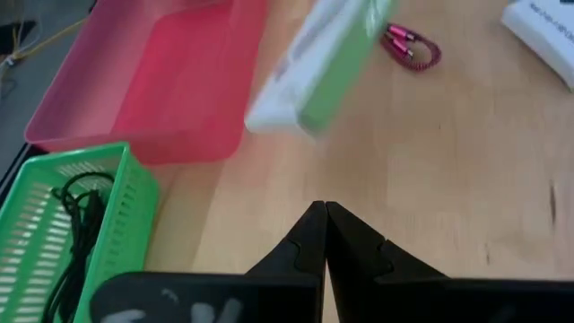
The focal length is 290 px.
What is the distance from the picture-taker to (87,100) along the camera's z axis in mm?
304

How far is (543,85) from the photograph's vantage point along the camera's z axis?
21.3 cm

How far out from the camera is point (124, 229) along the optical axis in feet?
0.704

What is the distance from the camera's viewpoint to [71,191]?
25.9cm

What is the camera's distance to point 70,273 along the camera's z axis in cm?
22.6

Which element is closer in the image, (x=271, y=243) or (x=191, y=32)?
(x=271, y=243)

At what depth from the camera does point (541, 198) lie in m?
0.180

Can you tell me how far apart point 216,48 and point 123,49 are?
0.386ft

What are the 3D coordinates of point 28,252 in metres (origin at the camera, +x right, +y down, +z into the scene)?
(-0.217, 0.073, 0.239)

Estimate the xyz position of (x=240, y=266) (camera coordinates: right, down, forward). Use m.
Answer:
(-0.036, 0.075, 0.214)

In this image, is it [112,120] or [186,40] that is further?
[186,40]

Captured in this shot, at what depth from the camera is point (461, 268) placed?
0.175 m

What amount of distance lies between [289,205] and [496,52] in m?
0.210

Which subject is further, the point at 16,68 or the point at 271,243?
the point at 16,68

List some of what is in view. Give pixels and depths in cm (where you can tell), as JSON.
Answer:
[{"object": "red bin", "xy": [153, 82], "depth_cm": 34.3}, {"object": "box", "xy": [325, 61]}, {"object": "green basket", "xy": [62, 220], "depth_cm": 26.5}, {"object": "pink coiled cord", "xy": [413, 47]}]

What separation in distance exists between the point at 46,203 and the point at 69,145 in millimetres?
63

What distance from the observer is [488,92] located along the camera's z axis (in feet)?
0.729

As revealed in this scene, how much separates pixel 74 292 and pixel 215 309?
0.849 feet
